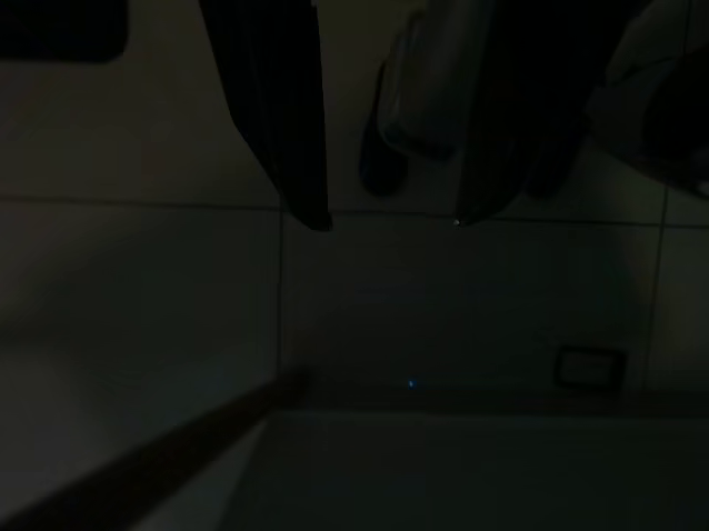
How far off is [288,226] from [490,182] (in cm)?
59.2

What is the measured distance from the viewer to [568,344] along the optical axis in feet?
2.204

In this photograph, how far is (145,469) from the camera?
1.052 feet

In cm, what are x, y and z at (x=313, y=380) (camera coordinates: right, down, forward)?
(-6.3, 17.9, 68.1)

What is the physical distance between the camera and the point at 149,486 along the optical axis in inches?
12.12

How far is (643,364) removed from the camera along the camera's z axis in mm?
671

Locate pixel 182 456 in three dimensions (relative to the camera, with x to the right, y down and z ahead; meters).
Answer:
(-0.141, 0.157, 0.355)

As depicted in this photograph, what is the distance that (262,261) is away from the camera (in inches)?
26.34

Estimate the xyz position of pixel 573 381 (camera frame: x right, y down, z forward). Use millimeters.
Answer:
(340, 180, 674)

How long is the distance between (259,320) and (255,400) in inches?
7.36

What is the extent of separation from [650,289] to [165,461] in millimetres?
692

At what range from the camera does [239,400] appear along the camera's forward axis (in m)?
0.498

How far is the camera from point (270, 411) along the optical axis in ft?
1.756

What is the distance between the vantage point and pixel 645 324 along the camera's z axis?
66.7 cm

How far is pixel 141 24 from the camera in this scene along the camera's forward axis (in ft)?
2.083

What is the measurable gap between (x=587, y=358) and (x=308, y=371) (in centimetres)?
43.2

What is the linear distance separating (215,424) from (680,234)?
0.698 metres
